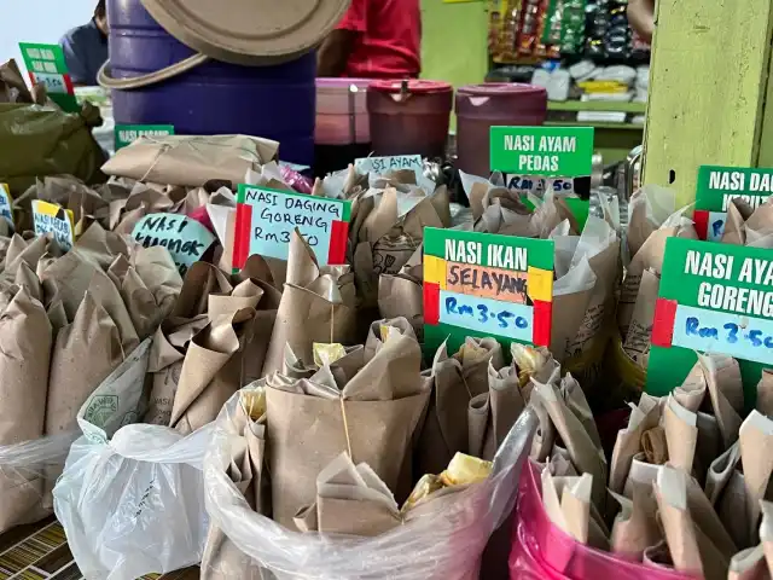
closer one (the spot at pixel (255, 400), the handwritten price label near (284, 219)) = spot at pixel (255, 400)
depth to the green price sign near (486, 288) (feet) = 4.0
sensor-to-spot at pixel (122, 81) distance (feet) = 6.3
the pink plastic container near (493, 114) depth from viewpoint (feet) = 6.7
